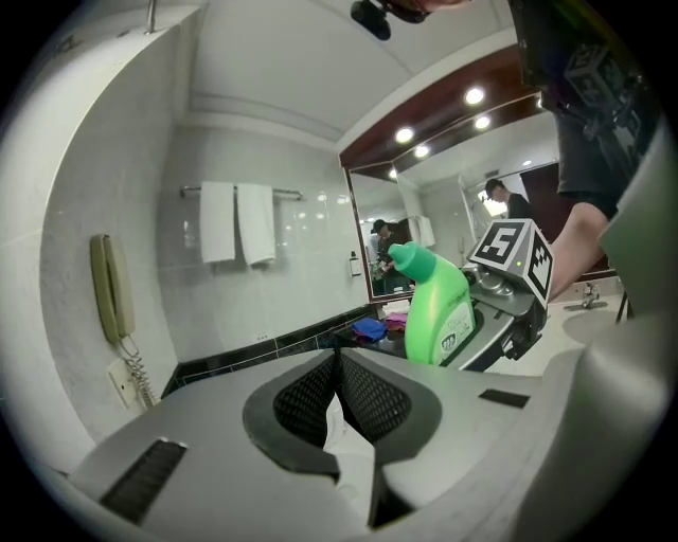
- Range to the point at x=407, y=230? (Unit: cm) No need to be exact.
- Close to 120 centimetres.
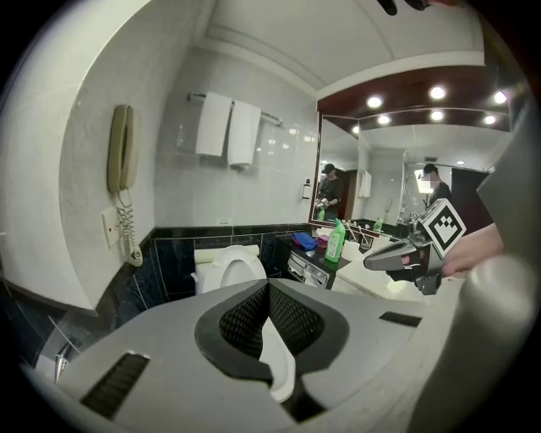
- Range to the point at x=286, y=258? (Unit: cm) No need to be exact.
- Close to 89 centimetres.
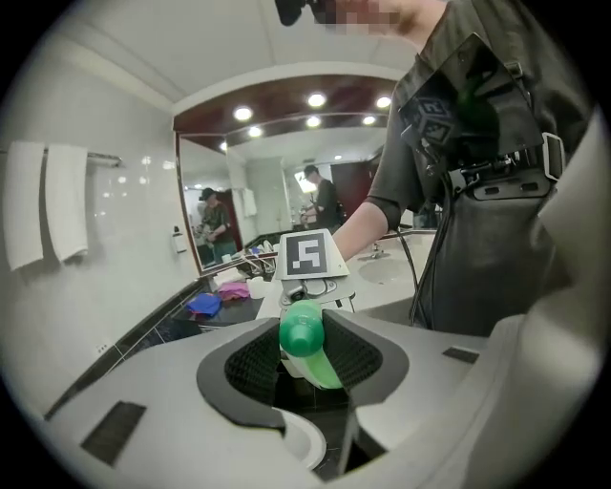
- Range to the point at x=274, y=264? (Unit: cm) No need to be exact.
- Close to 113 centimetres.
